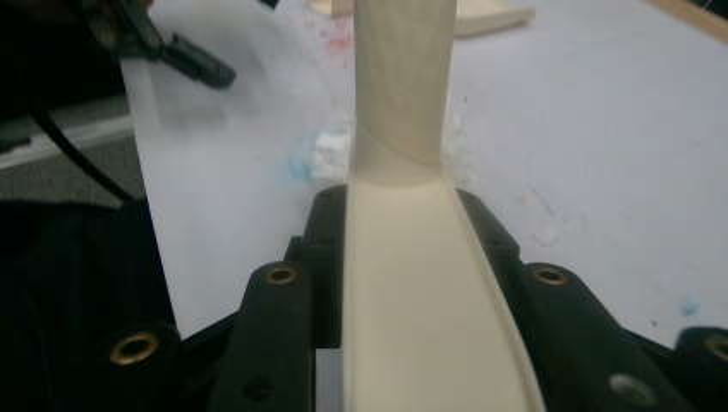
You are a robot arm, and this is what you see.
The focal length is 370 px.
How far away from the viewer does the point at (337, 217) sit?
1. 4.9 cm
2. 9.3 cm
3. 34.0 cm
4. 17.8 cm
2
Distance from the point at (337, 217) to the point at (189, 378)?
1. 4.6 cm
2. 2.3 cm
1
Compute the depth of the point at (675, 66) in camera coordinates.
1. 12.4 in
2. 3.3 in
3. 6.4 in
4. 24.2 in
1
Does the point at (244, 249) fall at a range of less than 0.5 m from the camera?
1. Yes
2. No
1
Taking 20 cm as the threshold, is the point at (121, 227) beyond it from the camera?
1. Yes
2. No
1
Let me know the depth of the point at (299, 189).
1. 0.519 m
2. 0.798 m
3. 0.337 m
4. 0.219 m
4
